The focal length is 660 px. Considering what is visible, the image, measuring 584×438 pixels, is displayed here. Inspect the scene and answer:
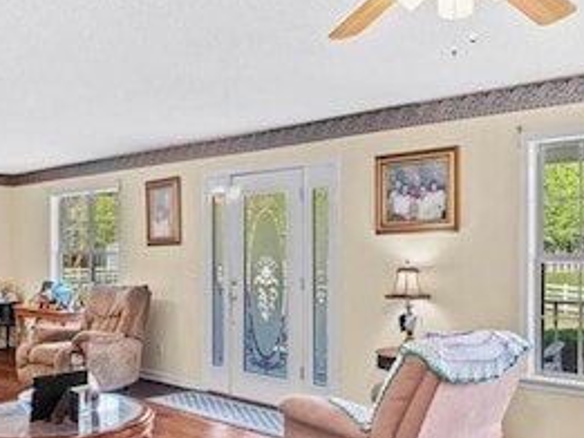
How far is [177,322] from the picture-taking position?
6.54m

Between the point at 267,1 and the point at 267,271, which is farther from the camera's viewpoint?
the point at 267,271

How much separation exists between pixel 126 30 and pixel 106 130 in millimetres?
2666

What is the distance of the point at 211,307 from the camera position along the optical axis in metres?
6.21

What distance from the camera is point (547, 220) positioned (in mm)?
4127

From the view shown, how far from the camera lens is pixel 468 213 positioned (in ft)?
14.4

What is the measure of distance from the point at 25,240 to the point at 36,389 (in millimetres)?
5722

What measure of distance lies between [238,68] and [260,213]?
2224mm

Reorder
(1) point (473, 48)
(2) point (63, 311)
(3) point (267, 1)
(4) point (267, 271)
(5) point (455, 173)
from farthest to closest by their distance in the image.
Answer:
(2) point (63, 311) > (4) point (267, 271) > (5) point (455, 173) > (1) point (473, 48) > (3) point (267, 1)

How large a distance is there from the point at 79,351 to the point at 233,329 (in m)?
1.43

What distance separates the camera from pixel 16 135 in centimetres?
580

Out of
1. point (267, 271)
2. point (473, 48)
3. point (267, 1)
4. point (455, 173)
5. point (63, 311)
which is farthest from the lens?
point (63, 311)

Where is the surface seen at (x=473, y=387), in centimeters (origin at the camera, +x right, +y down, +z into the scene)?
(85, 80, 304)

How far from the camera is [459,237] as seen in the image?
14.6ft

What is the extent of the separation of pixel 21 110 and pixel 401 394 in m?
3.49

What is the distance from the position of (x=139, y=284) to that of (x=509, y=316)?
4093mm

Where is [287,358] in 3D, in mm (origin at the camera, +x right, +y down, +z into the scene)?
(-38, 1202, 5558)

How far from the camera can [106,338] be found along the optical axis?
624 centimetres

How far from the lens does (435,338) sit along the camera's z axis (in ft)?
9.92

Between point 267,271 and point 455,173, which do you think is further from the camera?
point 267,271

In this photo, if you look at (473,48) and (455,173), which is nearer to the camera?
(473,48)

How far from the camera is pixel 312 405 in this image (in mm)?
3209

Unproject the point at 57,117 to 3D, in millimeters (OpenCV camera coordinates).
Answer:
(-1788, -763, 5062)
